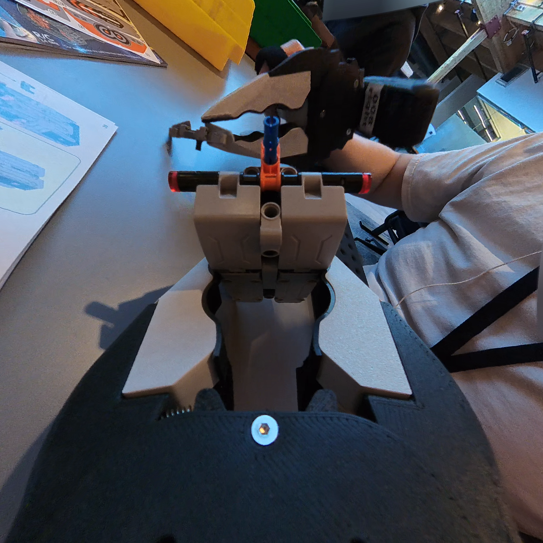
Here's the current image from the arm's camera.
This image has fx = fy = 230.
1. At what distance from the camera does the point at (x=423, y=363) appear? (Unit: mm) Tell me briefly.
The camera is separated from the point at (x=423, y=363) by 68 mm.
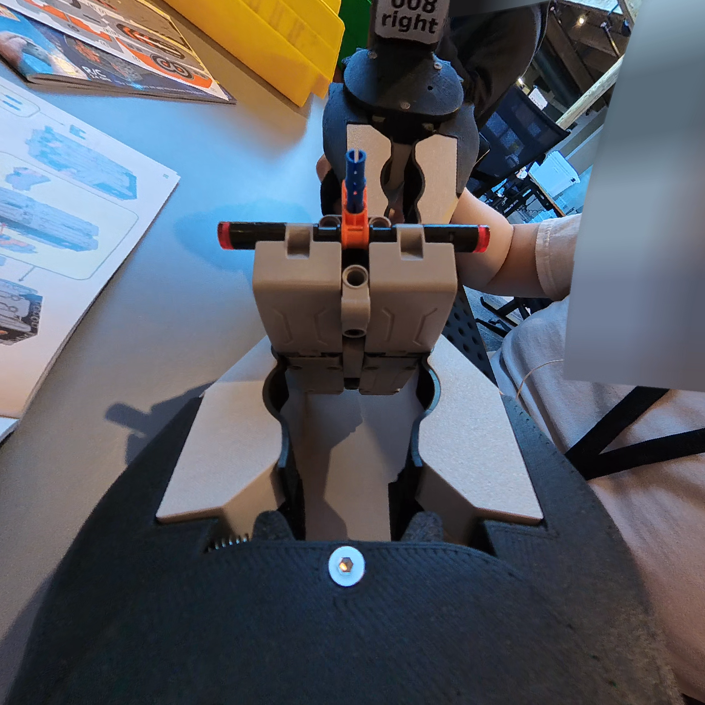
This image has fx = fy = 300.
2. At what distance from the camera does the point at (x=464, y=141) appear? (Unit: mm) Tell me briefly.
The camera is separated from the point at (x=464, y=141) by 178 mm.
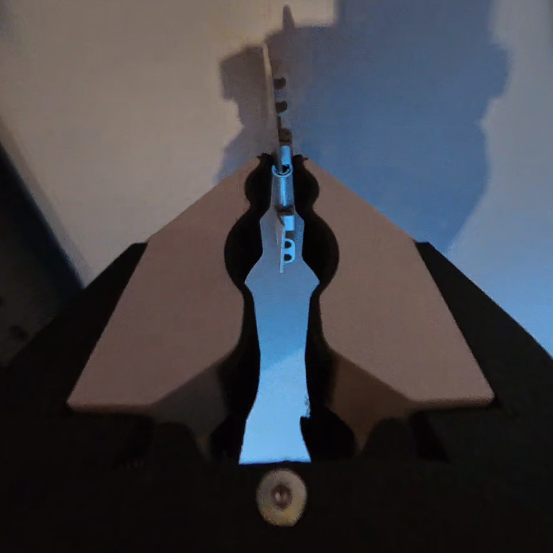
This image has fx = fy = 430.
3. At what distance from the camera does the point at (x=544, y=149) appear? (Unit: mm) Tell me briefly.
The camera is separated from the point at (x=544, y=149) by 144 mm.
